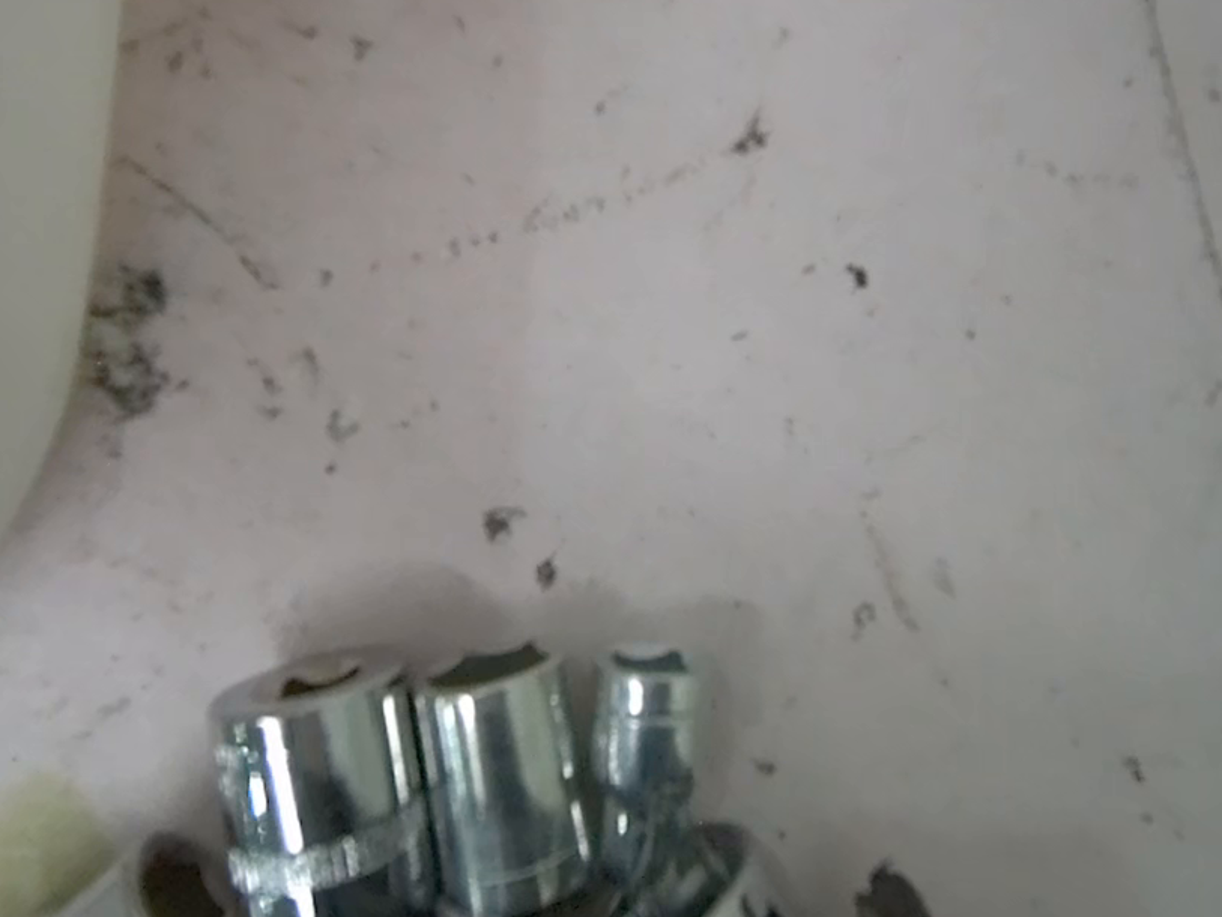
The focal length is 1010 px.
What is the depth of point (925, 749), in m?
0.101
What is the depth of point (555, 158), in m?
0.099
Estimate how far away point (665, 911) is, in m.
0.087
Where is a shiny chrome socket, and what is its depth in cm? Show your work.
Location: (320, 779)
Endpoints: (229, 858), (428, 835)
Apparent span = sqrt((428 - 229)**2 + (858 - 835)**2) = 200 px
Actual span ~ 1.6 cm
Distance from the camera = focal length * actual span / apparent span = 1010 * 1.6 / 200 = 8.1 cm
